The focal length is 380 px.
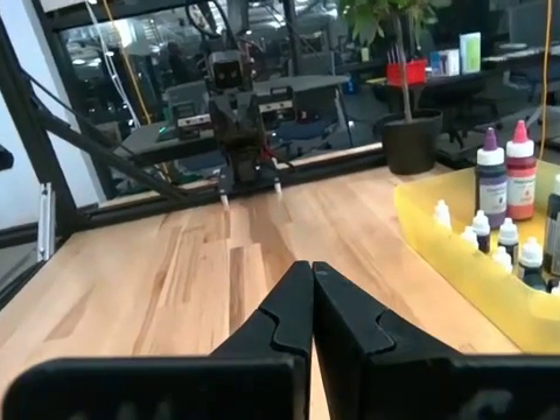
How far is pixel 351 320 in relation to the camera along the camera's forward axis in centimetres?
6.9

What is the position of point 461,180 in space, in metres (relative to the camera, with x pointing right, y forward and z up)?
(0.230, 0.480, 0.038)

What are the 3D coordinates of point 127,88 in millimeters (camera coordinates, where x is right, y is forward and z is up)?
(-1369, 3369, 1095)

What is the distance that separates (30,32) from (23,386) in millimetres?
3552

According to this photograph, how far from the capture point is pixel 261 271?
1.585 feet

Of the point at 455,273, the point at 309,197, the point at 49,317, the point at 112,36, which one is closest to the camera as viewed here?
the point at 455,273

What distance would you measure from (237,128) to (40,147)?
42.7cm

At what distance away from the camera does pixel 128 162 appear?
77.2 cm

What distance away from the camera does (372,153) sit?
820 mm

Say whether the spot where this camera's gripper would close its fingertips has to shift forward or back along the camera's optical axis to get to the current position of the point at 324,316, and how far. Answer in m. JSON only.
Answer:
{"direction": "back", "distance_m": 0.027}

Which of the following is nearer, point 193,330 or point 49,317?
point 193,330

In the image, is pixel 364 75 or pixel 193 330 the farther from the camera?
pixel 364 75

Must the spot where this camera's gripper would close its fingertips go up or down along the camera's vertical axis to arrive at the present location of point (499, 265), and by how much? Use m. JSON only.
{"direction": "down", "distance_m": 0.023}

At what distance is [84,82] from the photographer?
10.939 ft

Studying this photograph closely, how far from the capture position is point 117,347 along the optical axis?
39.3cm

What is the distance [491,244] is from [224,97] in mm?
406

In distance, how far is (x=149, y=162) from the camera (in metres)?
1.180

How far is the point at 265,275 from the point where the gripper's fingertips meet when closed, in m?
0.369

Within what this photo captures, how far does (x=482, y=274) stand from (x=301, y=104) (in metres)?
1.055

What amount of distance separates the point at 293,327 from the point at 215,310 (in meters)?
0.376

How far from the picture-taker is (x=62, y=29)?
10.471 feet

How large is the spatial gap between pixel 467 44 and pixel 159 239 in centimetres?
243.3

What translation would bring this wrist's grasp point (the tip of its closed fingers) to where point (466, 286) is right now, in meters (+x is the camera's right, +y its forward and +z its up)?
(0.164, 0.242, -0.052)

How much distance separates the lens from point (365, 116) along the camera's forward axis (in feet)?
11.279

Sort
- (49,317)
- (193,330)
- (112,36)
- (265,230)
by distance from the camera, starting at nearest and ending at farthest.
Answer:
(193,330) → (49,317) → (265,230) → (112,36)

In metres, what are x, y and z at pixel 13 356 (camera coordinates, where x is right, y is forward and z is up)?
(-0.296, 0.411, -0.163)

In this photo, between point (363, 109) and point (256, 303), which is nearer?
point (256, 303)
